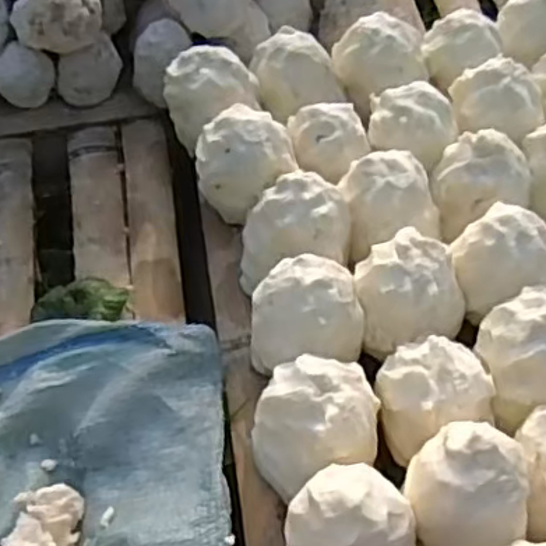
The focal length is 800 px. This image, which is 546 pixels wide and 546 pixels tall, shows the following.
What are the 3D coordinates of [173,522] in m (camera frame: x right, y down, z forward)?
(-0.069, 0.175, 0.555)

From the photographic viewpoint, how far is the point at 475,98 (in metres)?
0.713

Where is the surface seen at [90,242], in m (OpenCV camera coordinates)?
(-0.168, -0.028, 0.737)

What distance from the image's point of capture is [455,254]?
0.631m

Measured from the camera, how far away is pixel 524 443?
54.0 centimetres

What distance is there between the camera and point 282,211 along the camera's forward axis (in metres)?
0.634

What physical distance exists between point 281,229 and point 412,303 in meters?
0.121

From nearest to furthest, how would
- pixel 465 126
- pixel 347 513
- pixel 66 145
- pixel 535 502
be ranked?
pixel 347 513 → pixel 535 502 → pixel 465 126 → pixel 66 145

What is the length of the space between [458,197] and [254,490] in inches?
11.42

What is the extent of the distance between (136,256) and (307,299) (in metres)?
0.218

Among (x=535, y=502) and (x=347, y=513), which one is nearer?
(x=347, y=513)

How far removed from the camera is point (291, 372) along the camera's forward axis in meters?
0.557

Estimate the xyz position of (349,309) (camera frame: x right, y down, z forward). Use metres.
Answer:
(0.056, 0.027, 0.585)

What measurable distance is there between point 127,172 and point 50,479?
309mm

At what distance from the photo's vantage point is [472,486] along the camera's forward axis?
49.4 cm

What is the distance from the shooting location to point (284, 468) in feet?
1.829

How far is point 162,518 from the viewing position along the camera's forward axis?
1.839 feet

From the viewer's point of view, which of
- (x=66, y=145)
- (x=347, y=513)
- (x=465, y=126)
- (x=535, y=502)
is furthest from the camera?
(x=66, y=145)

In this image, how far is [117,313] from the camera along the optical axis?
2.233ft

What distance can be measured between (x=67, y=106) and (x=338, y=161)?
291 millimetres

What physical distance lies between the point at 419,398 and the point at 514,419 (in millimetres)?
84

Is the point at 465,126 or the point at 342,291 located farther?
the point at 465,126

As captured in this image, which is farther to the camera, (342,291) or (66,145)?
(66,145)
